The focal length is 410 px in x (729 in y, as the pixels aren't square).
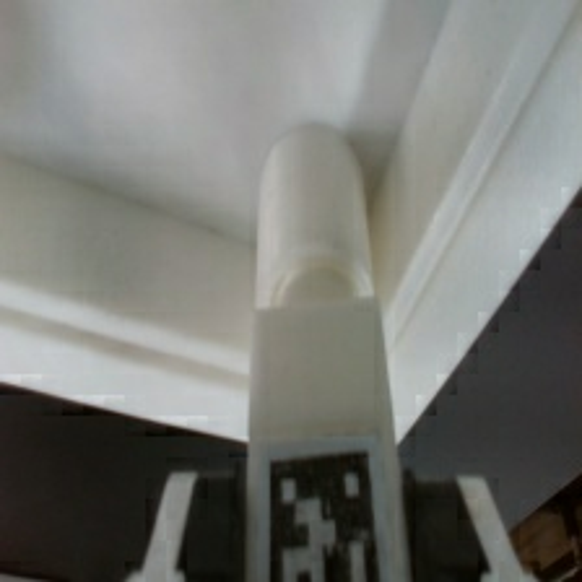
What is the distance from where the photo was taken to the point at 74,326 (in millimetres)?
121

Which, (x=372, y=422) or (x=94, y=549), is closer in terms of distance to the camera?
(x=372, y=422)

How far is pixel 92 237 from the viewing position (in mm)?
126

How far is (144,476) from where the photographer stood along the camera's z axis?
236mm

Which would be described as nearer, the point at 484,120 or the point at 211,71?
the point at 484,120

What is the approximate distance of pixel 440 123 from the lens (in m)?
0.101

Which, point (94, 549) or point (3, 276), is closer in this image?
point (3, 276)

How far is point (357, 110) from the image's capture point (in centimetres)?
11.8

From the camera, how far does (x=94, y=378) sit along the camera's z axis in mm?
133

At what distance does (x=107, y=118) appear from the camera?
0.120 meters

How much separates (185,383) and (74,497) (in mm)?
160

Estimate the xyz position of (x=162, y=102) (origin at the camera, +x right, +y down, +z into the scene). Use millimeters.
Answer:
(-38, -29, 117)

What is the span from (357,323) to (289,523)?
0.036 metres

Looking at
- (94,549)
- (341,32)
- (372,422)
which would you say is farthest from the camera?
(94,549)

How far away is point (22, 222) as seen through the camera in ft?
0.395

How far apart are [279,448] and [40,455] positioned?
0.671ft

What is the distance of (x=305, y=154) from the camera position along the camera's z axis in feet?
0.385

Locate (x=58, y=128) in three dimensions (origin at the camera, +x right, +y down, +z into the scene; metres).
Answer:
(-0.070, -0.026, 0.121)

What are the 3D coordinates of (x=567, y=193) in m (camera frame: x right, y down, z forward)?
(0.062, -0.012, 0.094)

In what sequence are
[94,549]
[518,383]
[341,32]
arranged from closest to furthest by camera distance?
[341,32] < [518,383] < [94,549]

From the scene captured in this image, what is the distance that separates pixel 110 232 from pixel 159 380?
3.1 cm

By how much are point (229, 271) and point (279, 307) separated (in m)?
0.043
